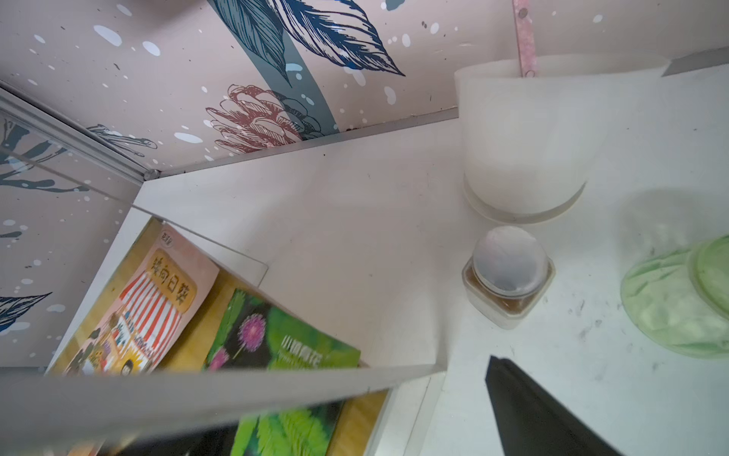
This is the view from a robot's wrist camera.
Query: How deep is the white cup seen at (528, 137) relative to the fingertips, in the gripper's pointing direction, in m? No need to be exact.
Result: 0.11 m
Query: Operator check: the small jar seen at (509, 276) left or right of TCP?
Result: right
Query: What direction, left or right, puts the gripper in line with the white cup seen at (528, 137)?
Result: right
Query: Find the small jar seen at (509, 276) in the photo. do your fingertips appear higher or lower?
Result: lower
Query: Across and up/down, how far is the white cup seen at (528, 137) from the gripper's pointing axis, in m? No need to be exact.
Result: right by 0.10 m, then up by 0.06 m
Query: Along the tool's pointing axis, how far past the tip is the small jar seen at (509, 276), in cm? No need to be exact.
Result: 7 cm
